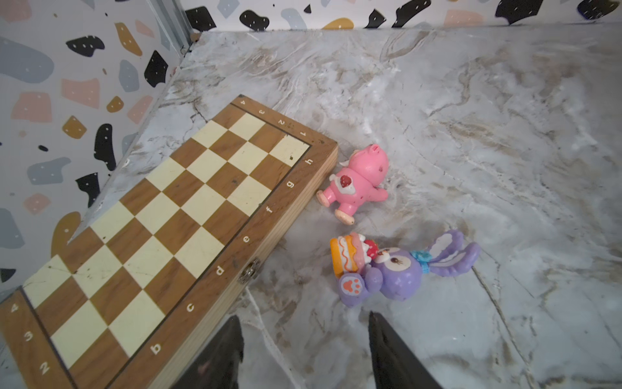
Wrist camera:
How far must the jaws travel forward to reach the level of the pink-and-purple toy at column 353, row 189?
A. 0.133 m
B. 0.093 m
B
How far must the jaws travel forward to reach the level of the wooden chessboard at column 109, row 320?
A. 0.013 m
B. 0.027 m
B
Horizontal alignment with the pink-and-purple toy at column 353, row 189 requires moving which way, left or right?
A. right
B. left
A
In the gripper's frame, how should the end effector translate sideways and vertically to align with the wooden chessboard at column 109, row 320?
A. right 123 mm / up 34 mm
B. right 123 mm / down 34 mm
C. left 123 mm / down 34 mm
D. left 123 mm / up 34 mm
C
